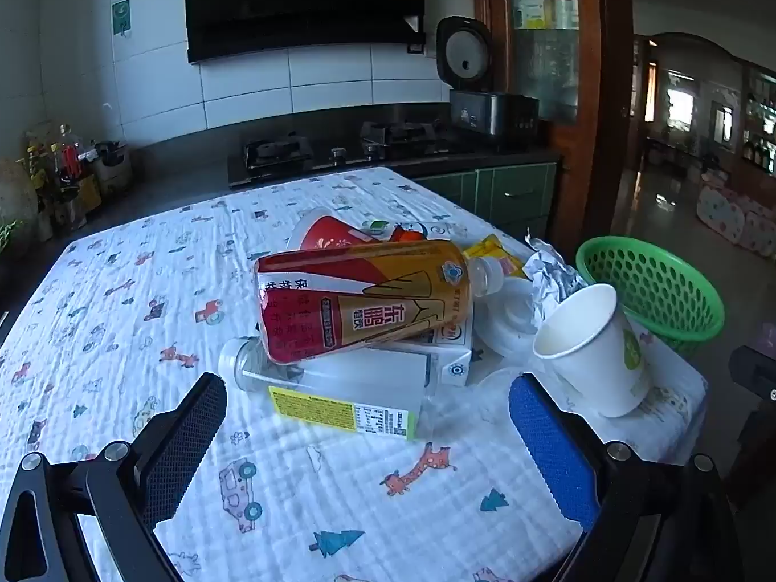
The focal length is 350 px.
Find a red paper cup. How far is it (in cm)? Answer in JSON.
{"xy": [315, 229], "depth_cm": 33.6}
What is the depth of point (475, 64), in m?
1.16
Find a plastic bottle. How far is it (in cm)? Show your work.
Position in the image: (366, 293)
Endpoints: (369, 243), (390, 340)
Span in the image = √((390 − 369)² + (340 − 243)²) = 99 px
True span ≈ 6.4 cm
Depth = focal length × true span ÷ span in the image = 350 × 6.4 ÷ 99 = 22.6 cm
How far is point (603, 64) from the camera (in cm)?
82.0
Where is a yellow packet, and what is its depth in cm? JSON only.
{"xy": [490, 247], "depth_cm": 37.0}
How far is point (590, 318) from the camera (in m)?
0.22
